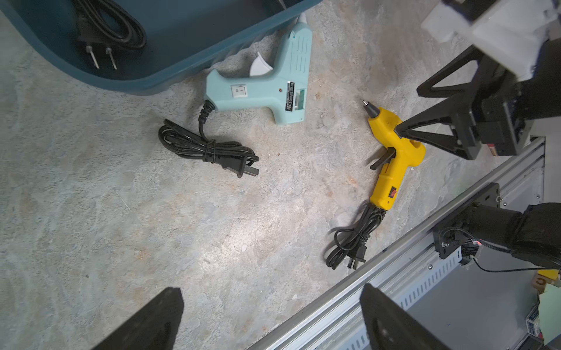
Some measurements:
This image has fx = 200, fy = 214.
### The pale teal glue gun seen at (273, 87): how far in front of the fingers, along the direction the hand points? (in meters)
About 0.165m.

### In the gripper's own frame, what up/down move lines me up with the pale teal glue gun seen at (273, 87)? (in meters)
0.079m up.

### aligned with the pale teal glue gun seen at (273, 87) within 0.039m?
No.

